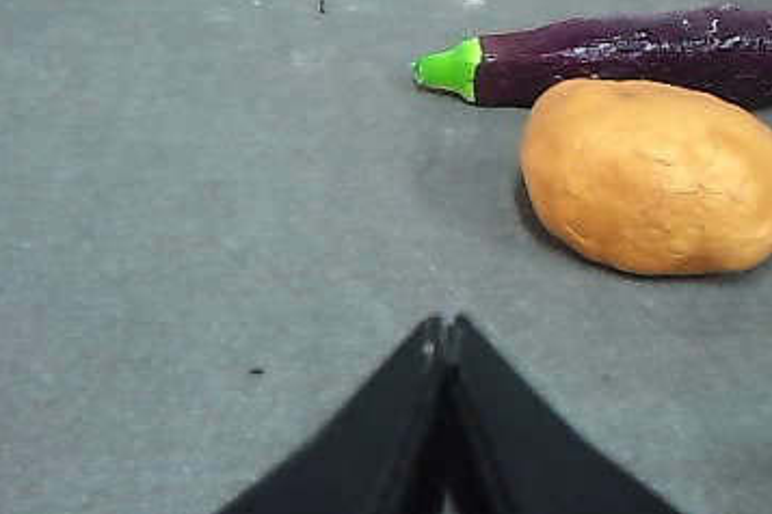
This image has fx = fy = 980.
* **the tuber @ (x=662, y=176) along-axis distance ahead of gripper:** 16.1 cm
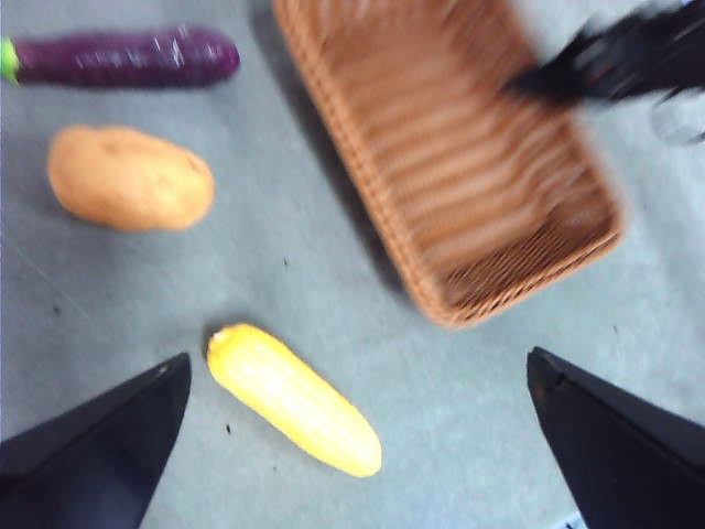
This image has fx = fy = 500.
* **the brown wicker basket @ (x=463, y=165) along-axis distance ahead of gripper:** 36.0 cm
